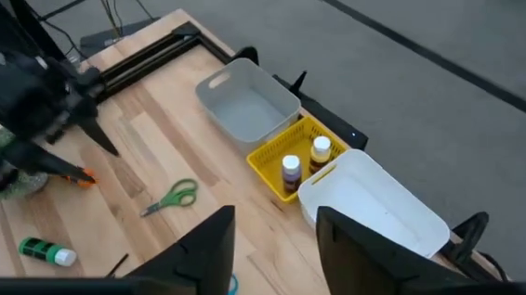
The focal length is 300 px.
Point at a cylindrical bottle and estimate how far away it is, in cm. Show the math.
Location: (46, 251)
Opposite edges: (20, 243), (75, 260)
Apparent size = sqrt((75 - 20)**2 + (260 - 243)**2) = 58 px
Physical size ~ 10.5 cm
Distance = focal length * physical size / apparent size = 300 * 10.5 / 58 = 54.3 cm
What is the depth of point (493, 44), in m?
1.866
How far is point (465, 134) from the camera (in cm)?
157.9
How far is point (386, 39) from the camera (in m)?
1.985
